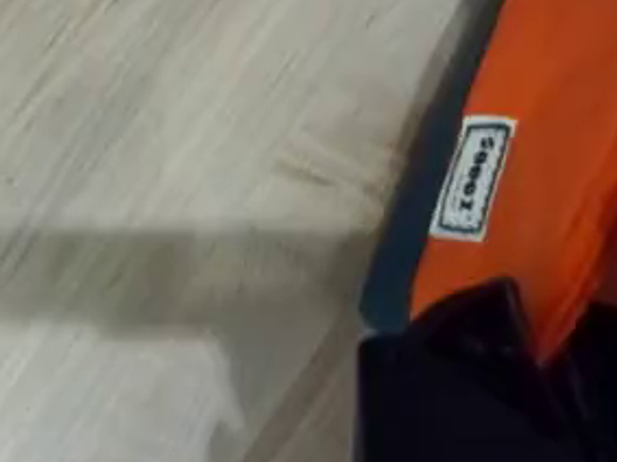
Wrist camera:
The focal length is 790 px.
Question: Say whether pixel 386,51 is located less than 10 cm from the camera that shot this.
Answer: No.

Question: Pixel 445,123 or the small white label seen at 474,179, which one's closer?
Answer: The small white label seen at 474,179.

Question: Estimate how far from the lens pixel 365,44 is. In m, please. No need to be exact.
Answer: 0.27 m.

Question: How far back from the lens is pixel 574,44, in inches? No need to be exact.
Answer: 8 in.

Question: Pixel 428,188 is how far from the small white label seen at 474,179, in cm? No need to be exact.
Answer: 6 cm.

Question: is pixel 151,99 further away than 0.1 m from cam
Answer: Yes.

